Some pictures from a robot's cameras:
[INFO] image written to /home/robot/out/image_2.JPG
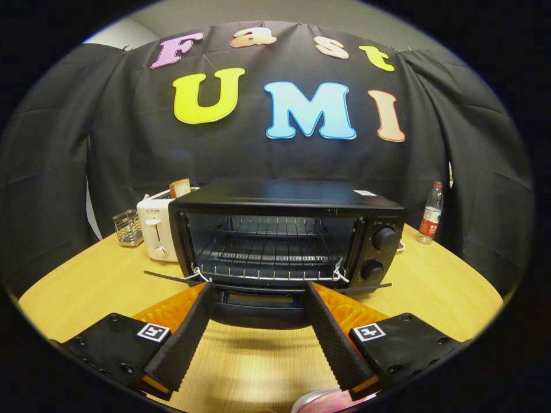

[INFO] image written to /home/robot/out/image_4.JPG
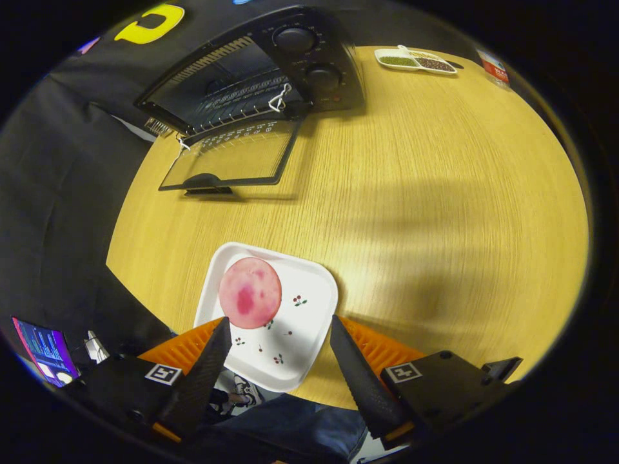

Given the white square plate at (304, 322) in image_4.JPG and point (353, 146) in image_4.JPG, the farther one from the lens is point (353, 146) in image_4.JPG.
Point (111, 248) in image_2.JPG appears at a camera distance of 15.6 inches.
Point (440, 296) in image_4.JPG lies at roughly 5.9 inches from the camera.
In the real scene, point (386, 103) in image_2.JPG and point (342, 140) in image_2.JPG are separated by 14.6 inches, point to point.
